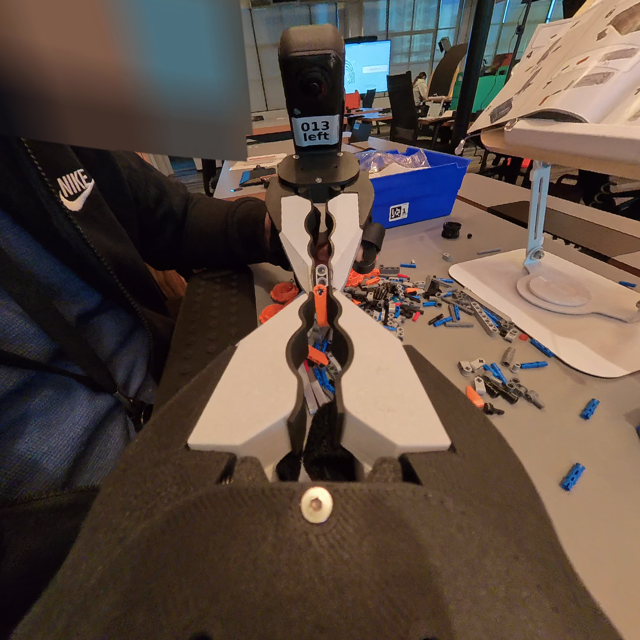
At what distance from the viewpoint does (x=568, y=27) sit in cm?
29.6

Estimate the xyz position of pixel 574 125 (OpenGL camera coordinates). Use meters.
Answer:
(0.220, 0.168, -0.232)

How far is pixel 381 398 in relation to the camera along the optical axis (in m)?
0.07

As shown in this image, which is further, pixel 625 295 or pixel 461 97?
pixel 461 97

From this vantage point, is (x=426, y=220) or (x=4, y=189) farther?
(x=426, y=220)

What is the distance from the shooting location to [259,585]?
40 mm

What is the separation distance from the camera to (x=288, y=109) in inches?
8.30

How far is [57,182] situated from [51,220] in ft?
0.17

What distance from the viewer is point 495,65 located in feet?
13.47

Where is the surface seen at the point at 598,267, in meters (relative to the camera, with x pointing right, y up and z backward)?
(0.390, 0.073, -0.376)

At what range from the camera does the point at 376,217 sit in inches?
20.42

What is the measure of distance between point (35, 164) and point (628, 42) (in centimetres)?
46.4

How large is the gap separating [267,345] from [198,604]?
6.4 centimetres

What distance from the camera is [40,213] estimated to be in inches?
7.35

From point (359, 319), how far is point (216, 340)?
0.773 feet

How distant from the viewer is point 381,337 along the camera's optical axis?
0.10 meters

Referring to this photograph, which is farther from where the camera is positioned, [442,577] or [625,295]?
[625,295]

